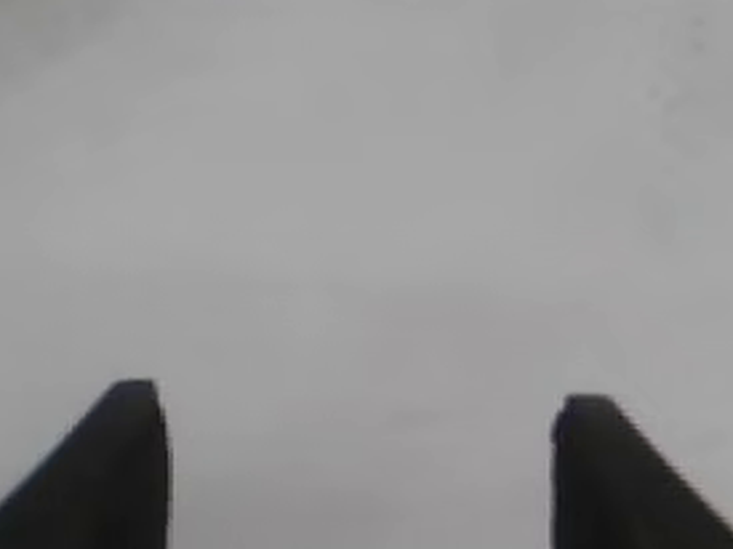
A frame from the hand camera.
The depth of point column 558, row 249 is 38 cm.
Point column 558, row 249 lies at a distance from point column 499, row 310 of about 3 cm.
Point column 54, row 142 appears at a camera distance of 41 cm.
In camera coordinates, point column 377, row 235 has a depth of 39 cm.
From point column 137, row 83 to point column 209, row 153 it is 4 cm.
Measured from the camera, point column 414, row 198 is 39 cm away.
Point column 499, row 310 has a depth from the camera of 37 cm.
